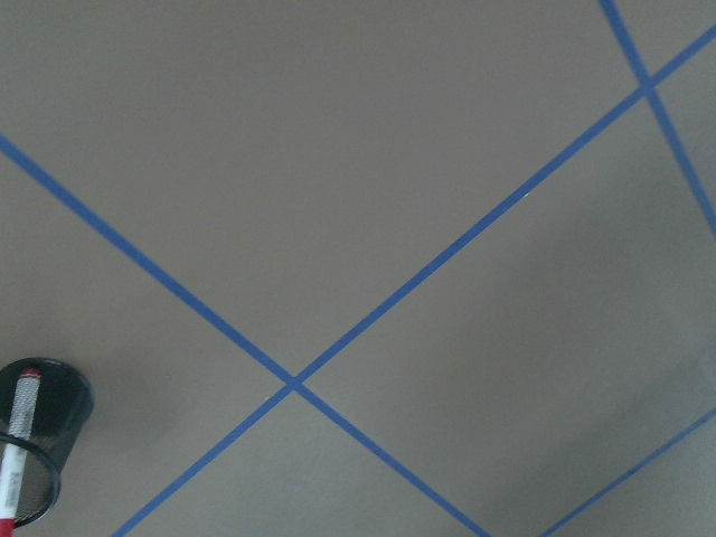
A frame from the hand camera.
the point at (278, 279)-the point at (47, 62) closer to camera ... the point at (47, 62)
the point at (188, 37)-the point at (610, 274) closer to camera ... the point at (188, 37)
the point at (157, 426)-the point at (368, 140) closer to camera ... the point at (368, 140)
